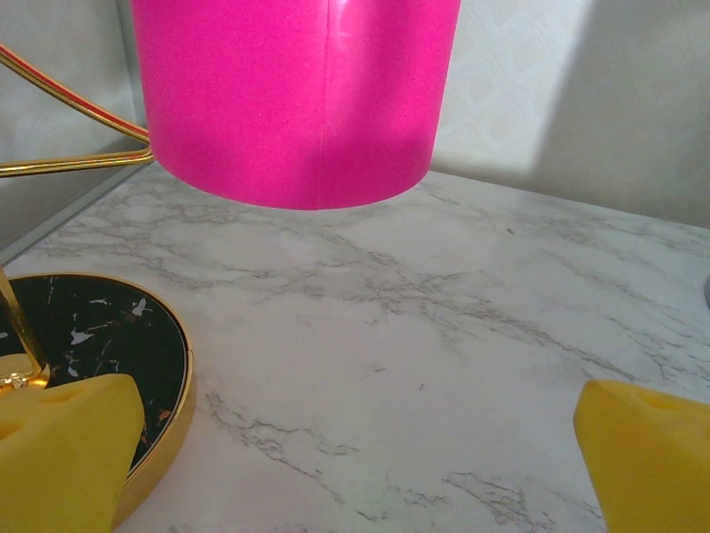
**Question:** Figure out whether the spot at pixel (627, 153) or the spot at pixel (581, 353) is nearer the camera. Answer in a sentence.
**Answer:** The spot at pixel (581, 353) is nearer.

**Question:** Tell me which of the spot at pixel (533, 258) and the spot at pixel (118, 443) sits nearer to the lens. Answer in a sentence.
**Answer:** The spot at pixel (118, 443) is in front.

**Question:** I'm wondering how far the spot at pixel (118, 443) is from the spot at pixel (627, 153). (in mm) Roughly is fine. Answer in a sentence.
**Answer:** My estimate is 497 millimetres.

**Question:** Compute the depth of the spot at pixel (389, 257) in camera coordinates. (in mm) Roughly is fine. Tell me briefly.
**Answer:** 331 millimetres or so.

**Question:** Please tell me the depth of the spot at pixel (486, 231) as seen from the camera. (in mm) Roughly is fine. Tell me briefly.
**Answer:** Roughly 378 millimetres.

